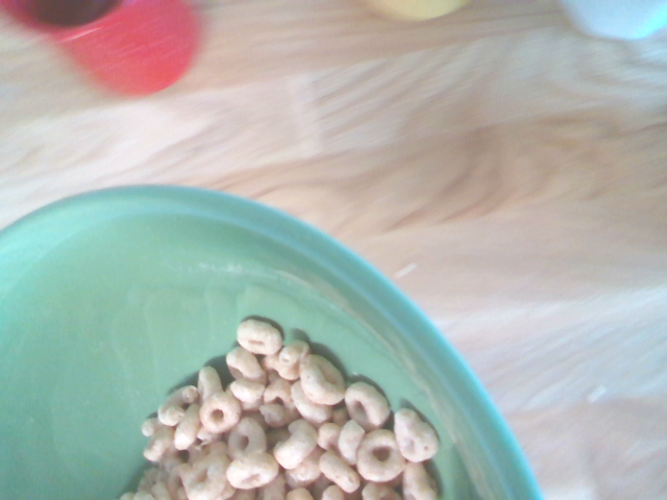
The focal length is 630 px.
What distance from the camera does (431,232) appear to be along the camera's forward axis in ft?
1.058

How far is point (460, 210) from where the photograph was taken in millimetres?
323

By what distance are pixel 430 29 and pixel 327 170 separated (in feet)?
0.308

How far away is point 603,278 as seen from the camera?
312mm

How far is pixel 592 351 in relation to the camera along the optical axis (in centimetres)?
30.6

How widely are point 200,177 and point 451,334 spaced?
15.4 cm

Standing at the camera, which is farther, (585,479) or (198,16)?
(198,16)

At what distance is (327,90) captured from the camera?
33.9 centimetres

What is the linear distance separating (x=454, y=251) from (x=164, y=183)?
157 mm

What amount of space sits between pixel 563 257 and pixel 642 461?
0.100 metres

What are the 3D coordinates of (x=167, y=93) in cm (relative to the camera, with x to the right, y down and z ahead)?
(-9.1, -8.2, 34.7)

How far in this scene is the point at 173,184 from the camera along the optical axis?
0.339 m

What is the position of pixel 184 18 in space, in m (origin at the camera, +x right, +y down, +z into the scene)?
(-0.079, -0.119, 0.336)

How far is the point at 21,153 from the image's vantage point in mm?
347

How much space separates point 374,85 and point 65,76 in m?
0.172

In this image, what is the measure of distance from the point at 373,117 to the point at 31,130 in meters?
0.187

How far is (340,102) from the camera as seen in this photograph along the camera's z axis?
337mm

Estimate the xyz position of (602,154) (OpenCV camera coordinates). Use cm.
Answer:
(13.4, -4.5, 32.0)

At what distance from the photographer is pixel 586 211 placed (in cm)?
31.7
